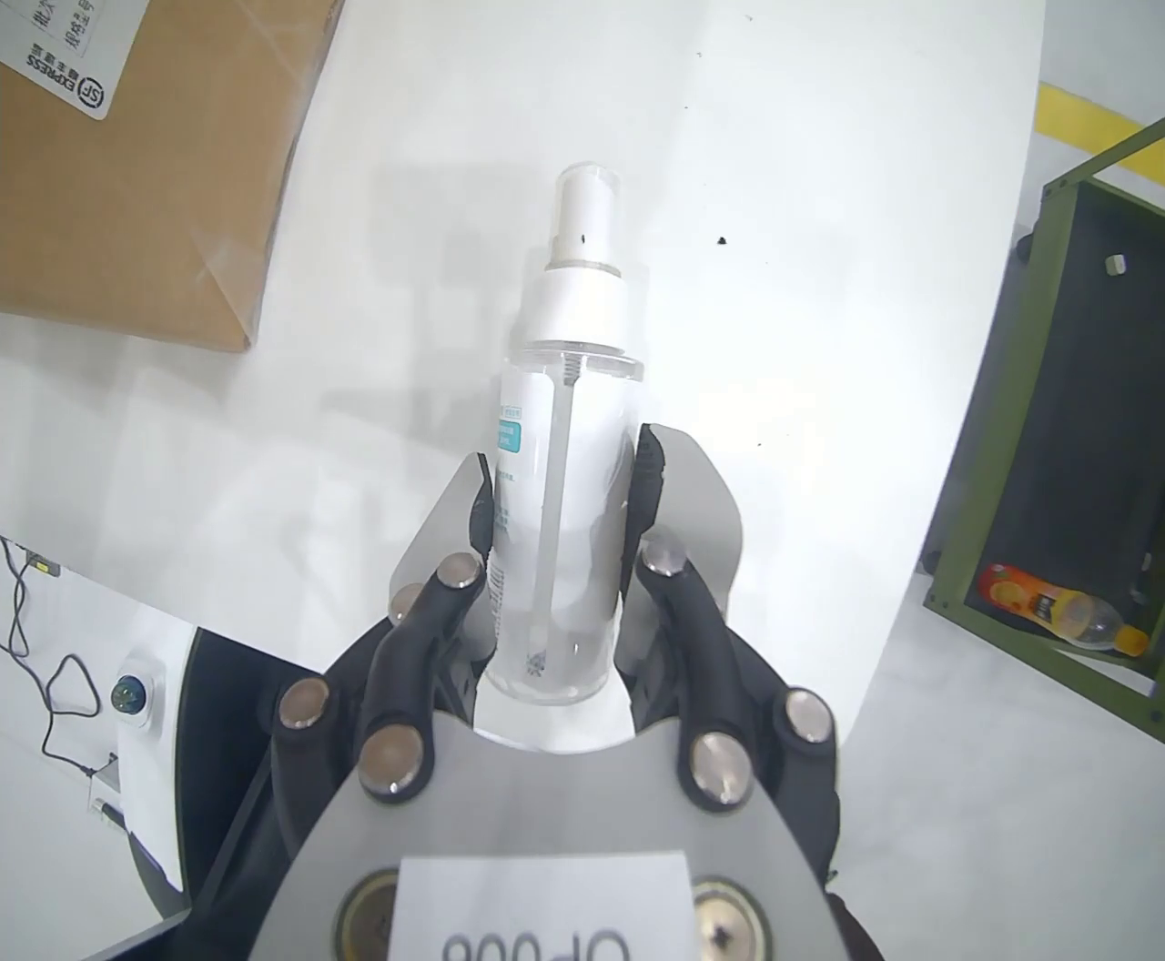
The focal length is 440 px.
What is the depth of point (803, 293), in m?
0.153
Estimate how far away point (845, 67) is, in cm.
14.4
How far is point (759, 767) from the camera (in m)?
0.063
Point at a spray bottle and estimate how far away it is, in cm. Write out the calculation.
Pixel: (568, 425)
Edge pixels: (540, 701), (593, 163)
Size in the image = √((593 - 540)² + (701 - 163)²) = 541 px
Actual size ≈ 13.9 cm
Distance from the camera = focal length · actual size / size in the image = 440 · 13.9 / 541 = 11.3 cm
